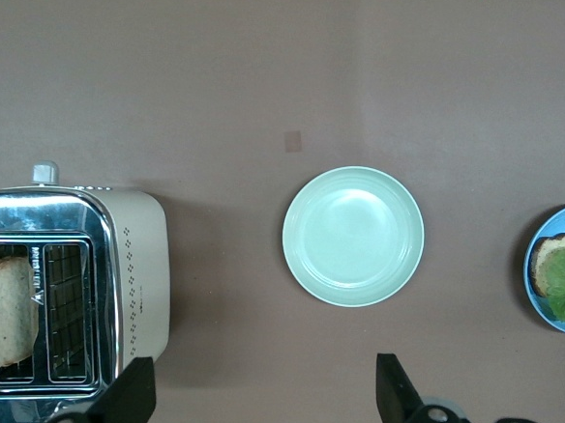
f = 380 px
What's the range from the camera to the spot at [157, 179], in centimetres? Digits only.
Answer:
54.2
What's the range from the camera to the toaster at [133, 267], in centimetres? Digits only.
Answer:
41.0
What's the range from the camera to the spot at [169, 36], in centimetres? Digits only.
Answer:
53.3
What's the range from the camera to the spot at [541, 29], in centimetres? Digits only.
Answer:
53.1
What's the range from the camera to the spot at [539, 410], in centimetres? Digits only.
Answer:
55.4
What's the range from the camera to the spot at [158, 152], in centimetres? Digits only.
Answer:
54.0
